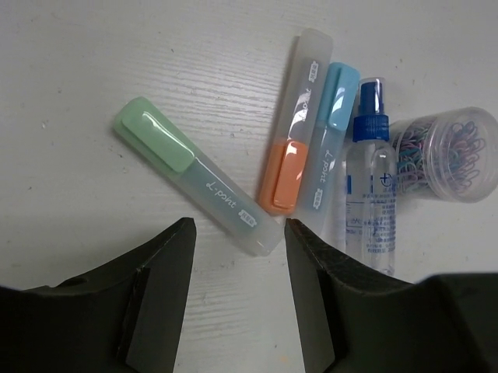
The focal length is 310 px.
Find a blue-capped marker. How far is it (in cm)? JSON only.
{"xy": [330, 132], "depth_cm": 19.4}
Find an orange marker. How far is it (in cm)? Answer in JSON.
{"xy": [289, 155], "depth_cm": 18.4}
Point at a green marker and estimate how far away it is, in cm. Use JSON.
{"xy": [194, 176], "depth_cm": 16.7}
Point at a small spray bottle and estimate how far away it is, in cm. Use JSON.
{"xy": [372, 194], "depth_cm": 19.5}
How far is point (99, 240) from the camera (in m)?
0.167
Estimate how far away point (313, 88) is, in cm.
18.9
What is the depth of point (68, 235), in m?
0.162
